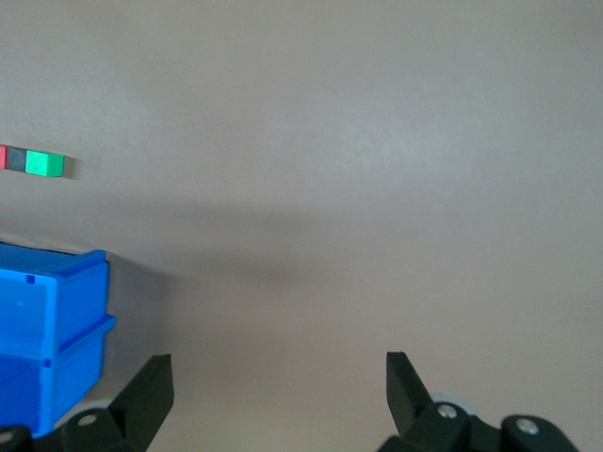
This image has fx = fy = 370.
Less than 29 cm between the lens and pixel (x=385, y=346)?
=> no
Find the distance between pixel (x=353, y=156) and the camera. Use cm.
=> That's 56.6 cm.
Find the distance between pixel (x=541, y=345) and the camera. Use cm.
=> About 58.4 cm from the camera.
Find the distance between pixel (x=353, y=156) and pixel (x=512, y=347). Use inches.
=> Somewhere around 15.9 in.
